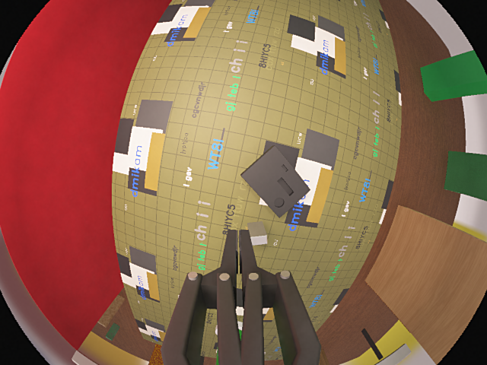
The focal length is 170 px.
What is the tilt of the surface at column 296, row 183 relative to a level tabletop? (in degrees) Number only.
0
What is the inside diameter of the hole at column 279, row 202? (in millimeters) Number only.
16
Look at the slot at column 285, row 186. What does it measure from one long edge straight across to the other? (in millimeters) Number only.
9
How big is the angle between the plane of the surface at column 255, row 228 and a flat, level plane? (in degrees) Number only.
90
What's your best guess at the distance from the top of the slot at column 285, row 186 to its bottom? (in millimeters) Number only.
7
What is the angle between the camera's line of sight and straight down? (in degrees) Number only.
9
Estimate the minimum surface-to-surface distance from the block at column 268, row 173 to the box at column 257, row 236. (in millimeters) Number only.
26
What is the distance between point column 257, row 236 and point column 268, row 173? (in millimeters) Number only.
91
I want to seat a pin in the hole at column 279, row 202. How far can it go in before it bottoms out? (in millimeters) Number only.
5
